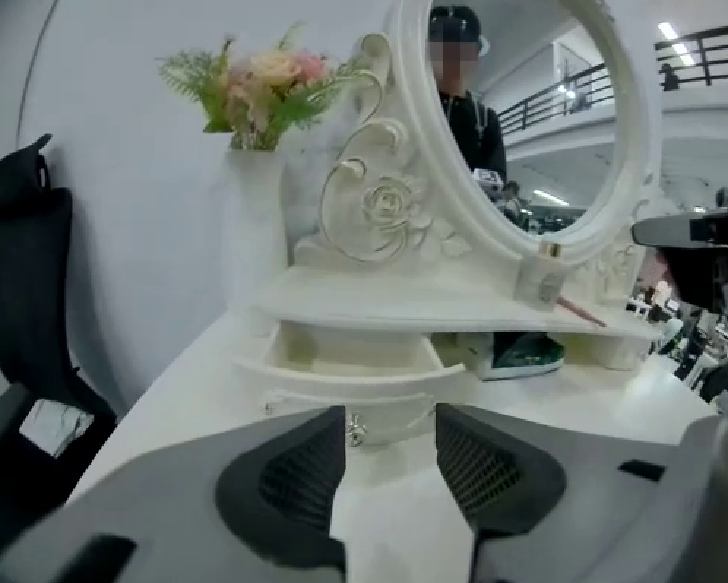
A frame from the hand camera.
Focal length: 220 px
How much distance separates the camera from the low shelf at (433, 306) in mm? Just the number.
231
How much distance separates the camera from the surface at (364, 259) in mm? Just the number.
305
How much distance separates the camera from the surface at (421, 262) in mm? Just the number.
311
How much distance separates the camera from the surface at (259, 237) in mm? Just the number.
264
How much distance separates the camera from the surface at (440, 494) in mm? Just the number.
125
